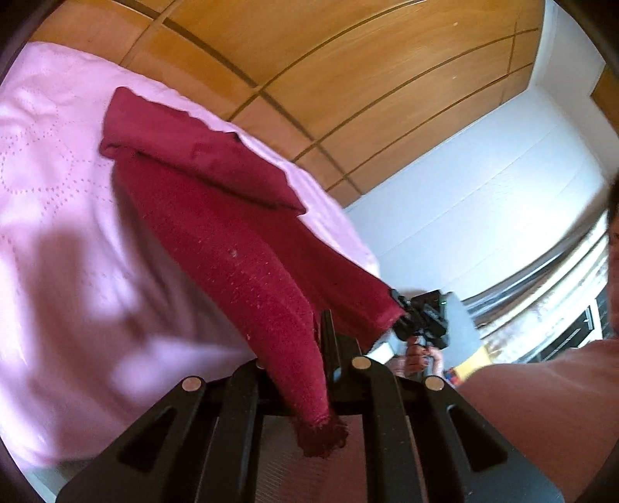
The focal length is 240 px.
The direct distance between the surface at column 462, row 250 and the white wall at column 484, row 201 works out to 0.361 m.
Between the surface at column 141, row 94 and the surface at column 462, row 250, the one closer to the camera is the surface at column 141, row 94.
Of the white wall at column 484, row 201 and the surface at column 375, row 104, the shallower in depth is the surface at column 375, row 104.
The image puts the surface at column 404, row 134 at a depth of 1.078 m.
The camera sees the surface at column 348, row 241 at a depth of 0.955 m.
In this image, the depth of the surface at column 130, row 348 is roughly 0.128 m.
The surface at column 498, row 329 appears at a camera distance of 1.103 m.
